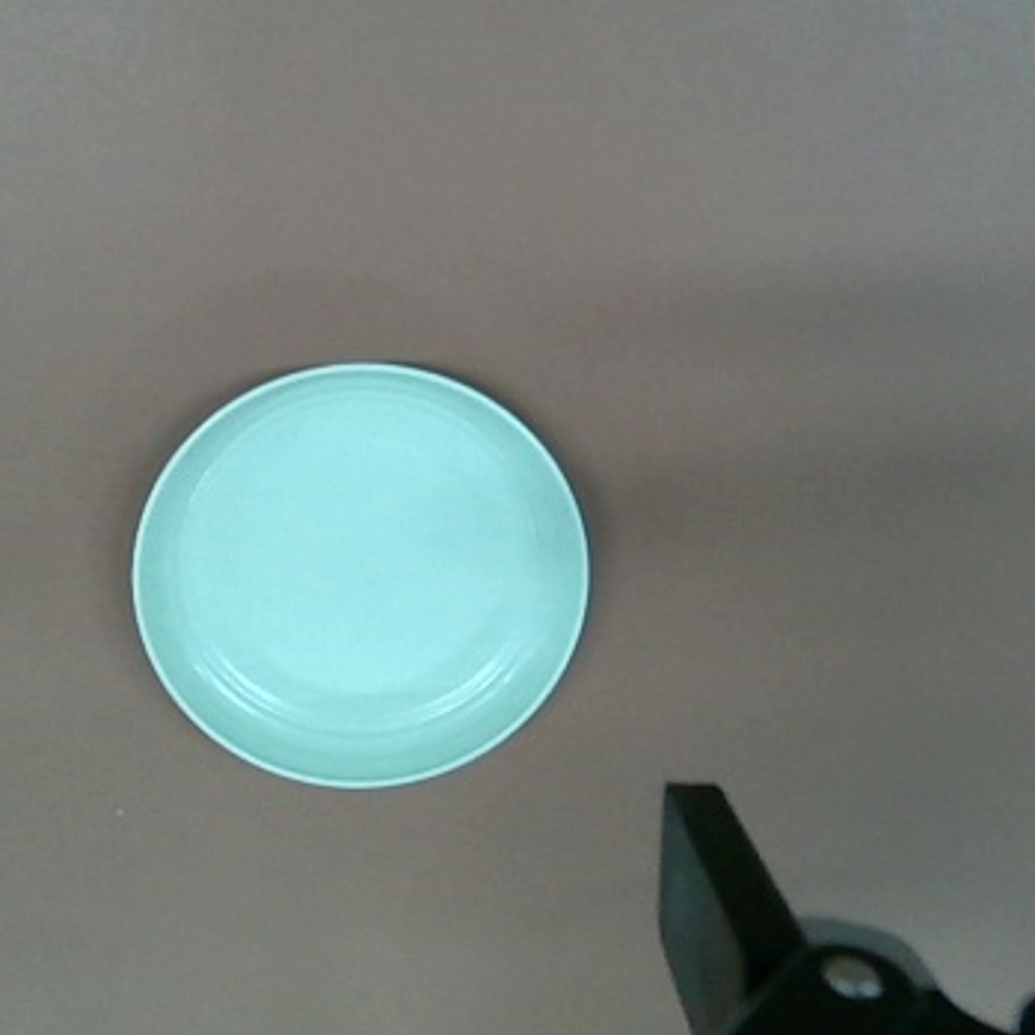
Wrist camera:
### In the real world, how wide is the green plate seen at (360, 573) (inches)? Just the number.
7.8

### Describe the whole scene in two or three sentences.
A round, pale turquoise plate sits empty on a plain grey-brown surface. Part of a black gripper reaches in from the lower right corner, and soft shadows fall across the surface.

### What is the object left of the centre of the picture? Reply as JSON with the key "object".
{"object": "plate"}

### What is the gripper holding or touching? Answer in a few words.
Nothing that can be seen.

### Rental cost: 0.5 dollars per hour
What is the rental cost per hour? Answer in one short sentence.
The rental cost is 0.5 dollars per hour.

